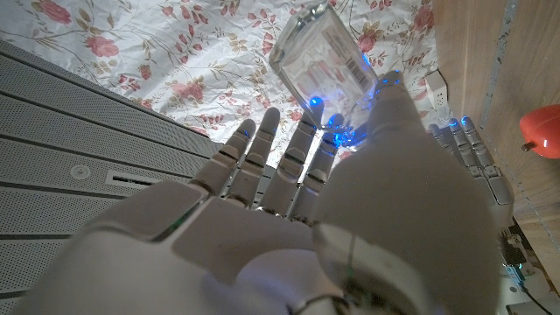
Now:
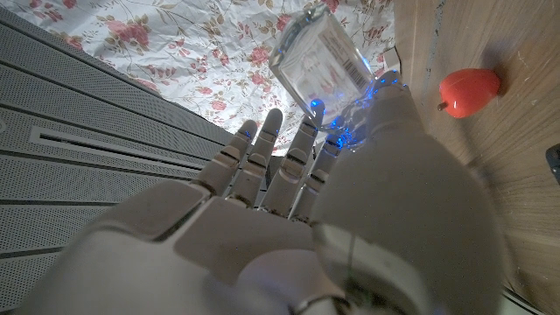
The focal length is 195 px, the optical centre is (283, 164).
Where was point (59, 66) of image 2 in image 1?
[129, 119]
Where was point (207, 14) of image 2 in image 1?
[253, 67]
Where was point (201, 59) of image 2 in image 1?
[246, 104]
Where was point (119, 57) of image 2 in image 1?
[179, 111]
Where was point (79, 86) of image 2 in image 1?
[142, 133]
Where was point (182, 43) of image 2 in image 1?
[230, 94]
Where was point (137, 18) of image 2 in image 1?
[195, 79]
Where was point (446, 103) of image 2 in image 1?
[534, 144]
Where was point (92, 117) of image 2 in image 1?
[151, 158]
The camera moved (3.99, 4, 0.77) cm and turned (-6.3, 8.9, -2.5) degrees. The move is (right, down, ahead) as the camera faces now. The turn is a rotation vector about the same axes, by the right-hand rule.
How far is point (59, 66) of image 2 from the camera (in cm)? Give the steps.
Same point in image 1: (129, 119)
Lens distortion: small, but non-square pixels can throw off triangulation
Estimated depth ≈ 110.3 cm
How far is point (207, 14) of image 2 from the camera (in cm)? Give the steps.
Same point in image 1: (253, 67)
Lens distortion: small, but non-square pixels can throw off triangulation
Estimated depth ≈ 53.8 cm
